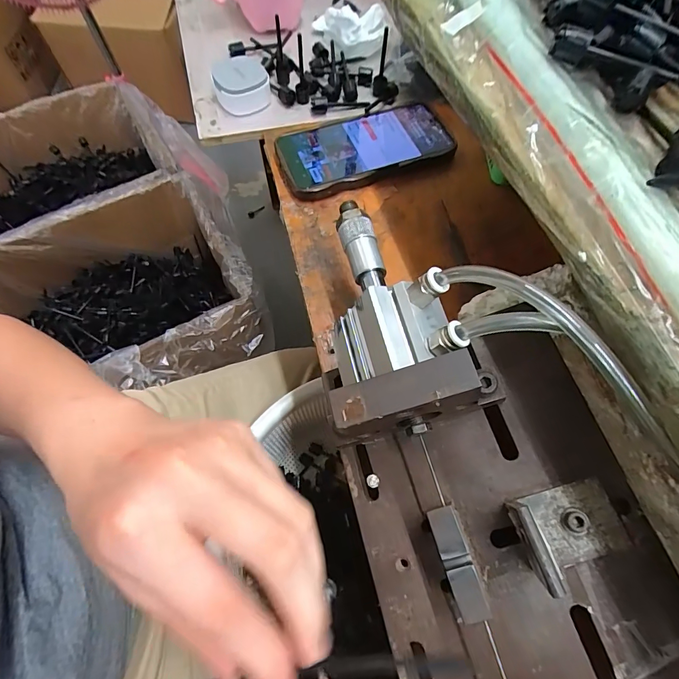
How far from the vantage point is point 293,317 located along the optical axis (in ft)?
3.38

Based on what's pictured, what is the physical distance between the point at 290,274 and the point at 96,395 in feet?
2.78

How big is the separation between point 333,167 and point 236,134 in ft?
0.38

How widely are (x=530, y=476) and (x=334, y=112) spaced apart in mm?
383

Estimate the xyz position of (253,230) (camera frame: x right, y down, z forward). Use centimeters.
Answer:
(-27.1, -34.3, 121.7)

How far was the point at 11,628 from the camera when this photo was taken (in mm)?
236

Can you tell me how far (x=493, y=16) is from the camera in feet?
0.75

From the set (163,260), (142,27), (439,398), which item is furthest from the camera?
(142,27)

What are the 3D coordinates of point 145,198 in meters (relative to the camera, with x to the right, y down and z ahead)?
(-0.354, -0.257, 0.709)

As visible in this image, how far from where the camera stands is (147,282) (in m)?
0.79

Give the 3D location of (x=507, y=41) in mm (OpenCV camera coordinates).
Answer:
(94, -166, 217)

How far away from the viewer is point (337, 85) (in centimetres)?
41.2

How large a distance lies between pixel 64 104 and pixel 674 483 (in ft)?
3.74

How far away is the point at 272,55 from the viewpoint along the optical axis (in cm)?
43.1

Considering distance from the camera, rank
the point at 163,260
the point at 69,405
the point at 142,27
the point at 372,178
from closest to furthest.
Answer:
the point at 69,405 → the point at 372,178 → the point at 163,260 → the point at 142,27

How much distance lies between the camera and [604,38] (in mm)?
206

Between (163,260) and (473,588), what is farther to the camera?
(163,260)

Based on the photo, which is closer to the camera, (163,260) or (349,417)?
(349,417)

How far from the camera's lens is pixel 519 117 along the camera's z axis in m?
0.20

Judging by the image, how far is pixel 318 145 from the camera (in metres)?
0.37

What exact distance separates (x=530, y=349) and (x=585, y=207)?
0.310 ft

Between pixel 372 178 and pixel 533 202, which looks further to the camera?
pixel 372 178

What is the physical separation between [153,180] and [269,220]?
0.53m
